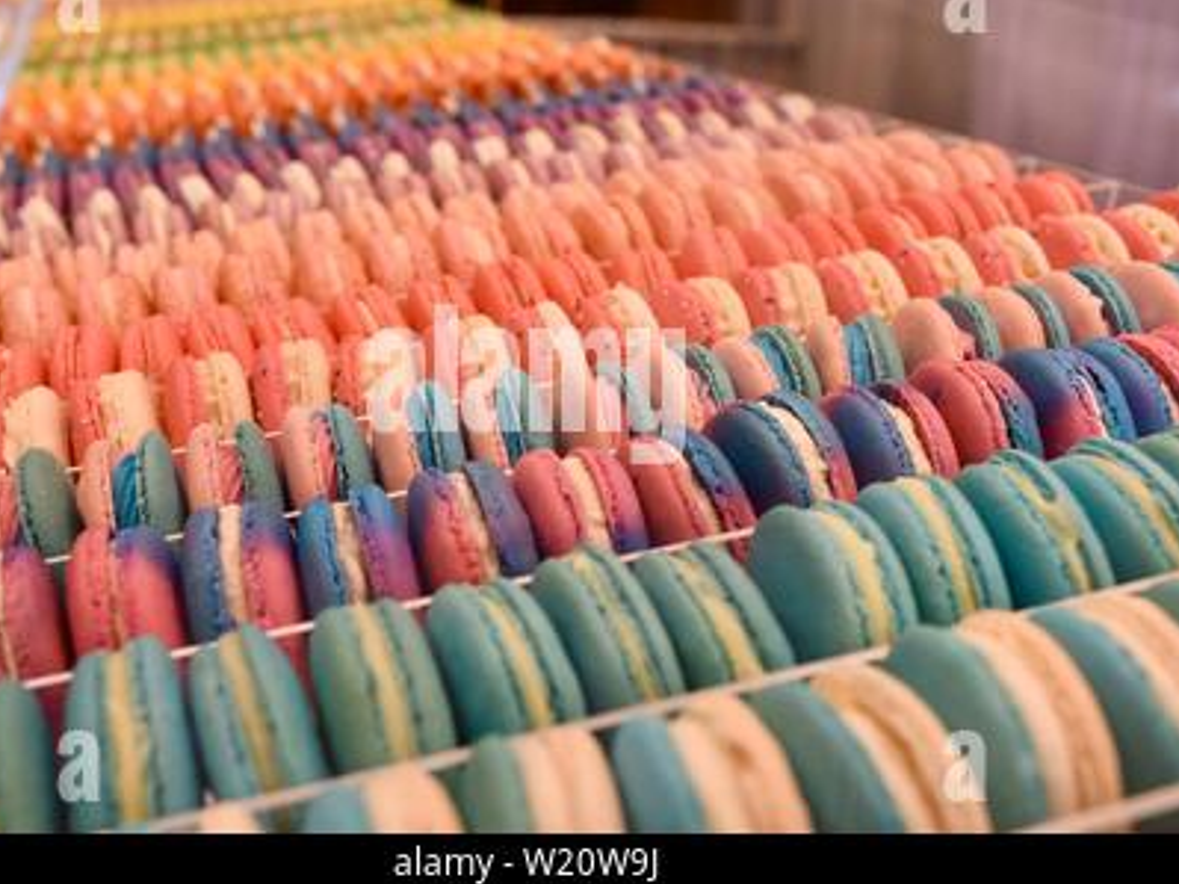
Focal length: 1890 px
### Which one is farther, camera-wise: the macaron near (1012, 714) or the macaron shell near (1035, 530)?
the macaron shell

### Give me the depth of the teal macaron near (976, 714). No need to be exact.
382 mm

### What's the range from the camera to the blue macaron near (831, 578)? No need to be exact.
424 mm

